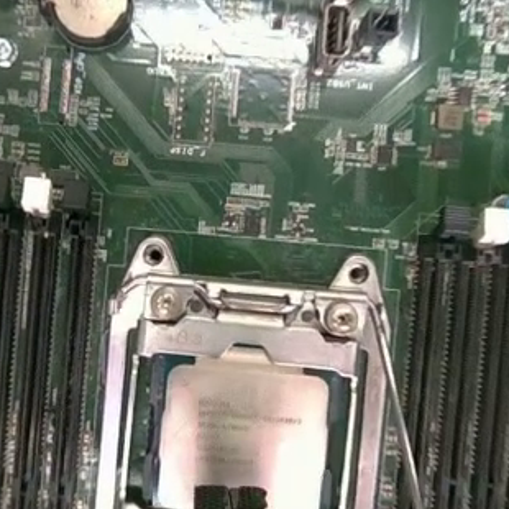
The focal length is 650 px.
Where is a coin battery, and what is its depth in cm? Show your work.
Position in the image: (87, 2)
Edge pixels: (40, 4), (132, 4)
Apparent size = 132 − 40 = 92 px
Real size ≈ 2.4 cm
Depth = focal length × real size / apparent size = 650 × 2.4 / 92 = 17.0 cm
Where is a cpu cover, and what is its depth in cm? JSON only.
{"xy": [230, 347], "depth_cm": 17.1}
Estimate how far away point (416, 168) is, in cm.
17.7
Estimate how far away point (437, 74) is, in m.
0.177
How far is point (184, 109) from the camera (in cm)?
17.8
